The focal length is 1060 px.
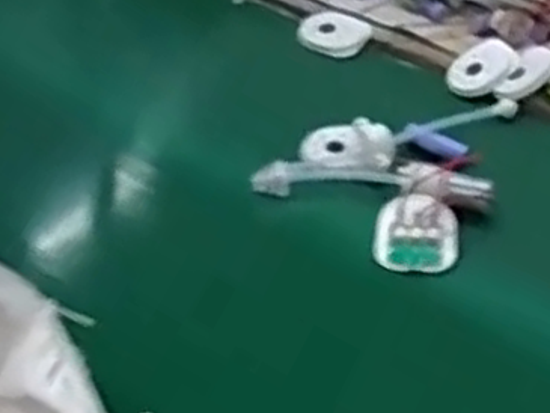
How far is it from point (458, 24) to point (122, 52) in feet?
2.189

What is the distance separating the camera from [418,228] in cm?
69.5

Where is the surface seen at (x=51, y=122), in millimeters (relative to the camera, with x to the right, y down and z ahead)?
(-284, -111, 1449)

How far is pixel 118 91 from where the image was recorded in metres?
1.496

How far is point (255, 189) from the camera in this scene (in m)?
0.764

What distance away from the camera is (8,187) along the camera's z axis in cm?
145.4

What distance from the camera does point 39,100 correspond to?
1.433 m

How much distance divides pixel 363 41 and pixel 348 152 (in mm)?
191

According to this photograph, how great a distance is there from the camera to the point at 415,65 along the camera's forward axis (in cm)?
90.4

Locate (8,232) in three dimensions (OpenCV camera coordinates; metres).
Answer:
(-0.342, 0.031, 1.486)

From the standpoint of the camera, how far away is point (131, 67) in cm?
148.5

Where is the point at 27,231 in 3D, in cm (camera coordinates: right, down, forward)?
(-30.7, 2.8, 143.3)

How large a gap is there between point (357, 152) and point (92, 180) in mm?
784

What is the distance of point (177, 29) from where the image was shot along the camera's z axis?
1.485 metres

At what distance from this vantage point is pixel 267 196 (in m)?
0.761
